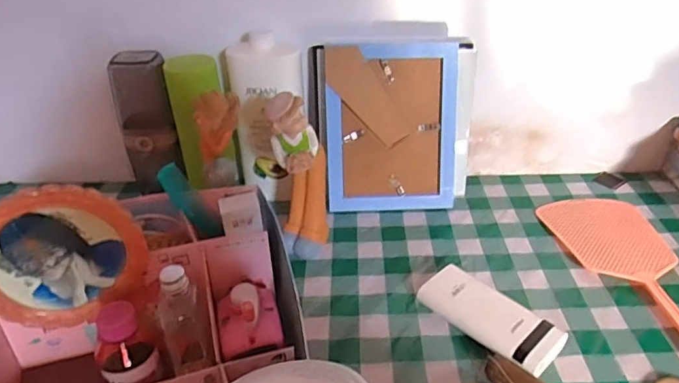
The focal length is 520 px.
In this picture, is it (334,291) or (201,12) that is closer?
(334,291)

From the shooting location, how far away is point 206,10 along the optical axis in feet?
2.158

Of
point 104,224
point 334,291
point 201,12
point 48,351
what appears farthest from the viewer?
point 201,12

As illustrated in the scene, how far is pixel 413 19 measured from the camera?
630mm

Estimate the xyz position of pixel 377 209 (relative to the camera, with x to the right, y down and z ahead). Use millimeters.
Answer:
(51, 24, 688)

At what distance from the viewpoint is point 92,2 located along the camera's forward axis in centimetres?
65.3

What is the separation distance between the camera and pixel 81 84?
70.6 centimetres

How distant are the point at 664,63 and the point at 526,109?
0.186 meters

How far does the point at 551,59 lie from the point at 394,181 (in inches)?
10.34

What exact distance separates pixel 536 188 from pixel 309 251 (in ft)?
1.107

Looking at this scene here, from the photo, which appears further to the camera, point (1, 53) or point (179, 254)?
point (1, 53)

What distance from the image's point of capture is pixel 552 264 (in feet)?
1.953

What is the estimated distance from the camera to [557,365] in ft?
1.571

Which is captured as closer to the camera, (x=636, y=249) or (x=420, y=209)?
(x=636, y=249)

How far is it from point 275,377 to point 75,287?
0.254m

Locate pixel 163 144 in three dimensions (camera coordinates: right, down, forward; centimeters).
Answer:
(-21.9, -5.9, 65.8)

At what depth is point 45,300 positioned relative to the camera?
0.460m

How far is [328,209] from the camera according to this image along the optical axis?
683 mm

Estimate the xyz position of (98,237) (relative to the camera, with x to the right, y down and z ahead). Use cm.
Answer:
(-20.2, 3.8, 45.1)

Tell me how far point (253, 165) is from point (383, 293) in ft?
0.822

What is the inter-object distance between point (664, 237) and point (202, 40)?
63.1 centimetres

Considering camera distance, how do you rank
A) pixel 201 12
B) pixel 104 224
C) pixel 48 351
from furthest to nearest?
pixel 201 12
pixel 48 351
pixel 104 224

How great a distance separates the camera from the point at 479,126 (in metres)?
0.714
